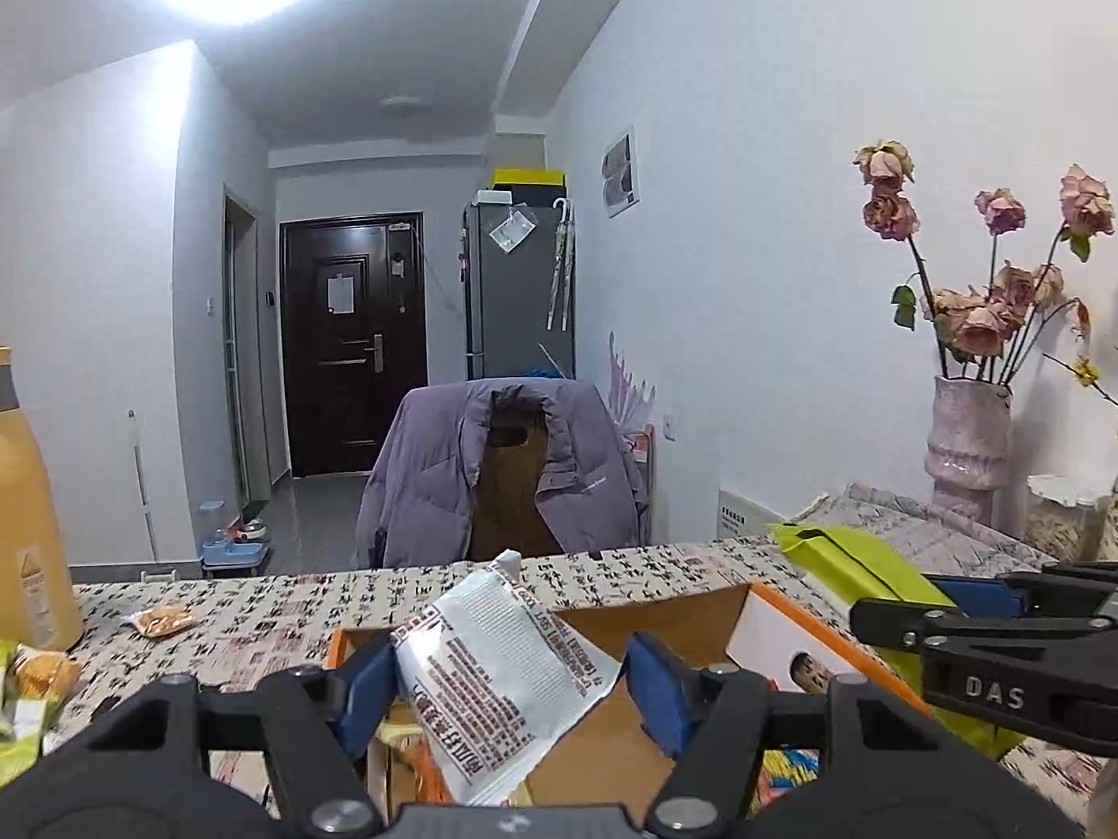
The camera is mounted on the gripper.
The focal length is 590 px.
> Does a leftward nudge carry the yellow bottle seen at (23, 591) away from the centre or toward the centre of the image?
Away from the centre.
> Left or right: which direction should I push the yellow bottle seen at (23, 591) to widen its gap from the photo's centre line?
Left.
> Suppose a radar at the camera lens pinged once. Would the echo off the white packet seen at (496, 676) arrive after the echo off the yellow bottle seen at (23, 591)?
No.
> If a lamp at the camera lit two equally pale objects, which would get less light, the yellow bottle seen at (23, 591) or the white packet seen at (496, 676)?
The yellow bottle.
